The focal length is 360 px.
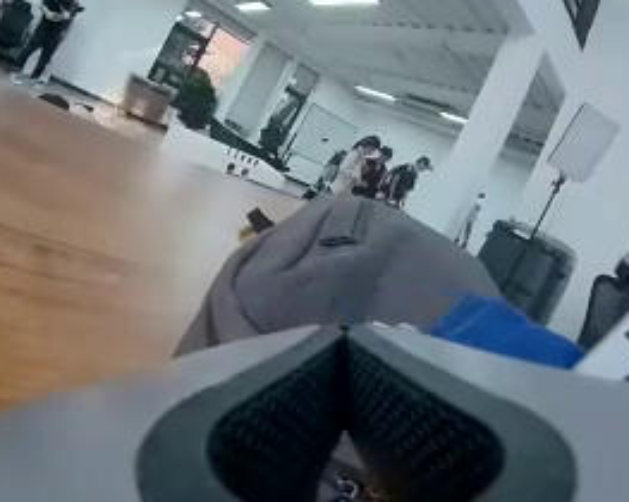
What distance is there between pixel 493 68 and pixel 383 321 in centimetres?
276.5

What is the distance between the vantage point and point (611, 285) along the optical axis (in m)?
1.58

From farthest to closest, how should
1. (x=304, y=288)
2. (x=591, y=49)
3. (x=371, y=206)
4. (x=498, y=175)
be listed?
(x=498, y=175), (x=591, y=49), (x=371, y=206), (x=304, y=288)

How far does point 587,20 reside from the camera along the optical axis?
2.43 metres

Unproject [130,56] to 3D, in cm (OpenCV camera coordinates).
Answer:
(-289.8, -280.3, 465.2)

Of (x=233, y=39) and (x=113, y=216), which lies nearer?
(x=113, y=216)

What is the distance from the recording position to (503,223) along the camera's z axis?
7.413ft

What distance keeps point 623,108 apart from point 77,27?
676.1 centimetres

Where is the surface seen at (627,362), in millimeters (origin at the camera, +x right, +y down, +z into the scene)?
(181, 78, 177)

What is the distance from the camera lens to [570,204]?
2.47 metres

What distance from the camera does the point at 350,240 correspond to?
1.080 feet

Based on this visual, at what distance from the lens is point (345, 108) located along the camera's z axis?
16.545 feet

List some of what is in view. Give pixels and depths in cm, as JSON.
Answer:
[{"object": "backpack", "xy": [338, 264], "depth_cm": 28.6}]

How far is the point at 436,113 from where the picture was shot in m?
4.46

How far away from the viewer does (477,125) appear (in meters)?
2.34

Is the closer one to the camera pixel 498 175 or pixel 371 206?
pixel 371 206

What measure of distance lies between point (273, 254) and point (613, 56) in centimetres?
365.7

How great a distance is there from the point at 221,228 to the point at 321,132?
14.948 feet
